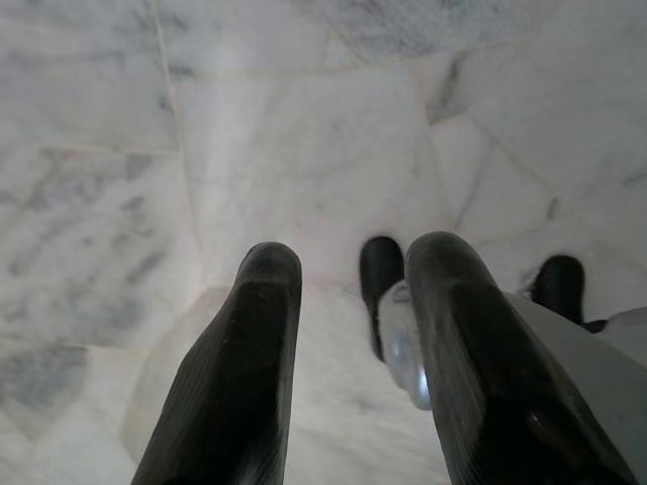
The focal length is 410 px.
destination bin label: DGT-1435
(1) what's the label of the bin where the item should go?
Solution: it should go to the bin labelled DGT-1435.
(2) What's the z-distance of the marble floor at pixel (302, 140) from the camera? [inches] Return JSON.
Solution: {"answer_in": 24.3}
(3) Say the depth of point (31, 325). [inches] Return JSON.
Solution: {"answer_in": 25.7}
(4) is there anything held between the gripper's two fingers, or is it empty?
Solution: it's empty, nothing is being held between the fingers.
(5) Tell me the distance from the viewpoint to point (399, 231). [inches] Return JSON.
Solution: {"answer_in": 24.7}
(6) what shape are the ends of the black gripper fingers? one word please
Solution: rounded
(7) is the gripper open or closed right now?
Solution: the gripper is open.
